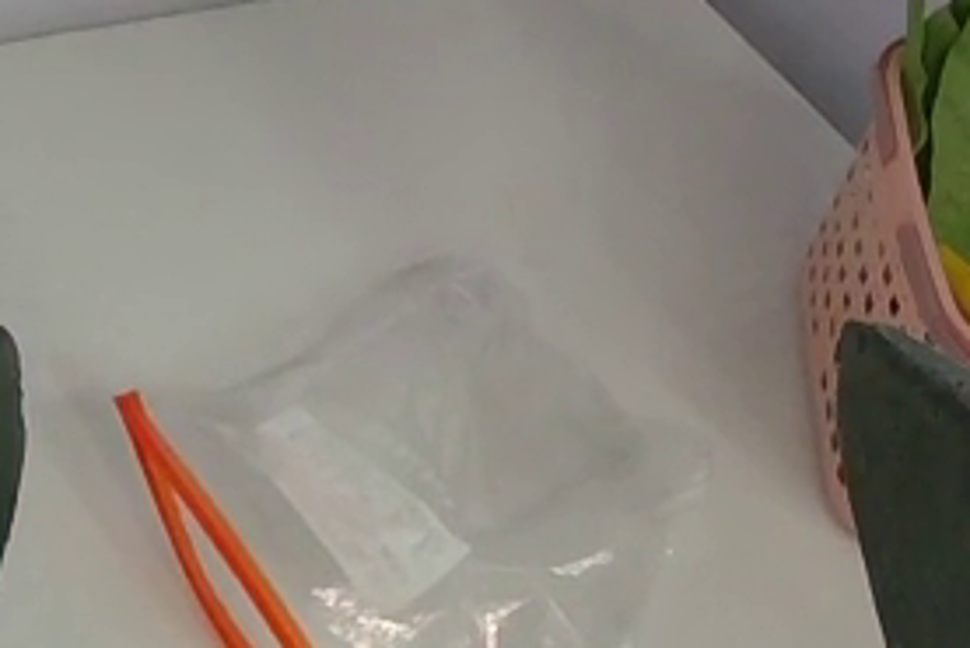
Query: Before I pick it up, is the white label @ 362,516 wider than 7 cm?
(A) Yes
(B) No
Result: B
